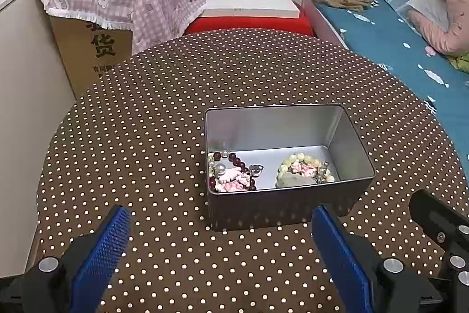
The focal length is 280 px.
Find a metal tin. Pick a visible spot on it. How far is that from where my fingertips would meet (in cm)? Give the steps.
Where the fingertips would meet: at (222, 208), depth ≈ 13.1 cm
Metal tin: at (263, 136), depth ≈ 30.2 cm
Forward = object depth − fingertip depth = 30.2 − 13.1 = 17.1 cm
Right of the fingertips ≈ 4.4 cm
Down from the fingertips ≈ -3.3 cm
Total distance = √(forward² + right² + down²) = √(17.1² + 4.4² + (-3.3)²) = 18.0 cm
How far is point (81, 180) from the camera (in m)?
0.289
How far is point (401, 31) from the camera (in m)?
1.230
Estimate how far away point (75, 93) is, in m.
1.200
